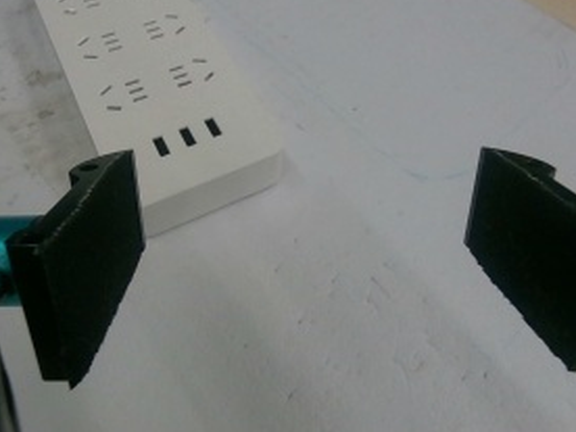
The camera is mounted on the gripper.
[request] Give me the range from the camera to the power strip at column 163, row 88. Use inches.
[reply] Approx. 9.3 in
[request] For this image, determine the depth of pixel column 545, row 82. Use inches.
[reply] Approx. 12.1 in
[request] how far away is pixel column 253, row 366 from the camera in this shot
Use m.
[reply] Approx. 0.201 m
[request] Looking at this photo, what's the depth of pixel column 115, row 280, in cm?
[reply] Approx. 9.4 cm
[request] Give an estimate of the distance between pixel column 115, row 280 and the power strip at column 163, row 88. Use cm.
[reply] Approx. 16.7 cm
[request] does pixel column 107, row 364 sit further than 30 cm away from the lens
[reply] No
